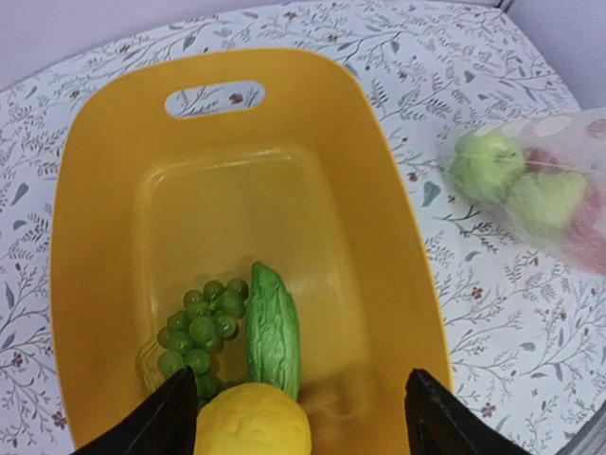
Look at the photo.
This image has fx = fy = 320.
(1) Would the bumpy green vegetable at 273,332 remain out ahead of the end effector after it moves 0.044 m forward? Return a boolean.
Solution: True
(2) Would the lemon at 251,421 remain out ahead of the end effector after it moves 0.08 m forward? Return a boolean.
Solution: False
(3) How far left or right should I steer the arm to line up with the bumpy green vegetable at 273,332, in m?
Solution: About 0.020 m to the left.
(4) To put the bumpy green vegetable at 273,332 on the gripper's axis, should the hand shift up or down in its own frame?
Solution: Move down.
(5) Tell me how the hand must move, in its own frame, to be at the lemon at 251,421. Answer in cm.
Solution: Move the gripper 2.8 cm to the left, 7.9 cm down and 3.1 cm forward.
